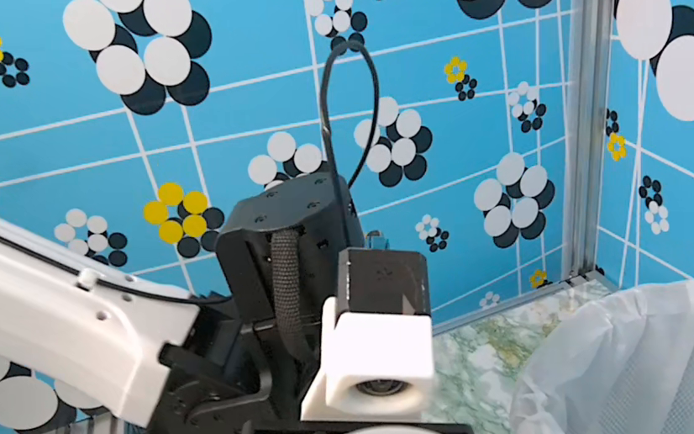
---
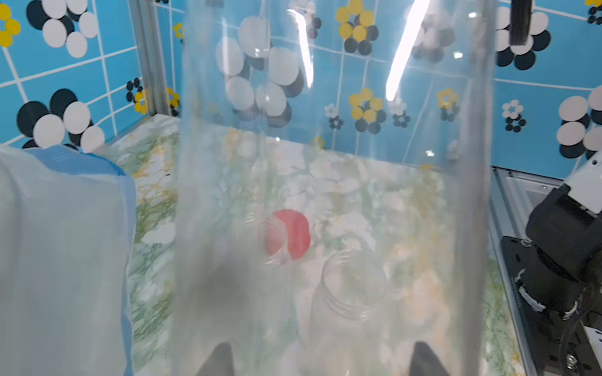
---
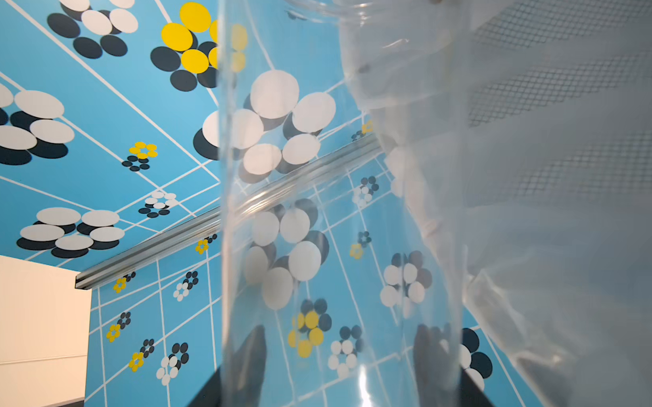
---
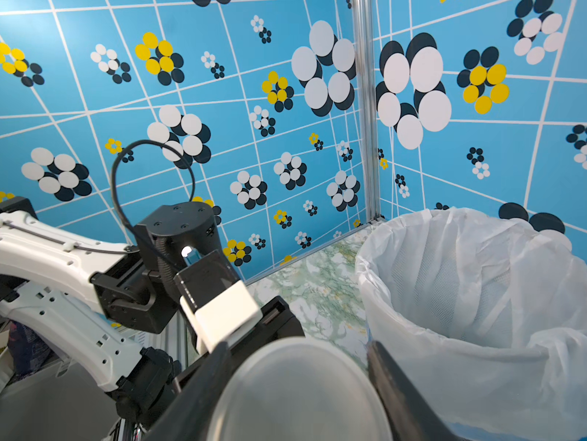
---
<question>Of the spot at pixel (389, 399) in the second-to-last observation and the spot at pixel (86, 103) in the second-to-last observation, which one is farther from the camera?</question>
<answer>the spot at pixel (86, 103) in the second-to-last observation</answer>
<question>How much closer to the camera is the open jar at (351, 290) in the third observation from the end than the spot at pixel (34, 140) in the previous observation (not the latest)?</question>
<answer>26.3 cm</answer>
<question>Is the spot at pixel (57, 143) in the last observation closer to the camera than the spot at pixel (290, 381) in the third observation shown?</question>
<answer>no</answer>
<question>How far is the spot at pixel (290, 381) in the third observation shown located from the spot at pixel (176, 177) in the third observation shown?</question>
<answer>49.2 cm</answer>
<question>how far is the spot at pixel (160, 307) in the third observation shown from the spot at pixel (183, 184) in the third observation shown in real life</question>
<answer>26.1 cm</answer>
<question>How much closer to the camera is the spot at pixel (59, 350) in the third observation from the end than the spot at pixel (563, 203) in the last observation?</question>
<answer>29.6 cm</answer>
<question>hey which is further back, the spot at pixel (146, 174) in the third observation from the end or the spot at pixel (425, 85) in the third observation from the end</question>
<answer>the spot at pixel (146, 174) in the third observation from the end</answer>
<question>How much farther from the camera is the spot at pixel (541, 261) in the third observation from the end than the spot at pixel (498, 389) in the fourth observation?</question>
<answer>20.6 cm</answer>
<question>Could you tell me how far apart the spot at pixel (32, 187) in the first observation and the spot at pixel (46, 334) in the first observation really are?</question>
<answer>39.7 cm</answer>
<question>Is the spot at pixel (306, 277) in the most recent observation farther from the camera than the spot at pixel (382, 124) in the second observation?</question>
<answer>yes</answer>
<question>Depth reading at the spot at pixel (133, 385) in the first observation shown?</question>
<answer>29.9 cm</answer>
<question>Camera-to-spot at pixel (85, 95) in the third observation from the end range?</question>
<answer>65.0 cm</answer>
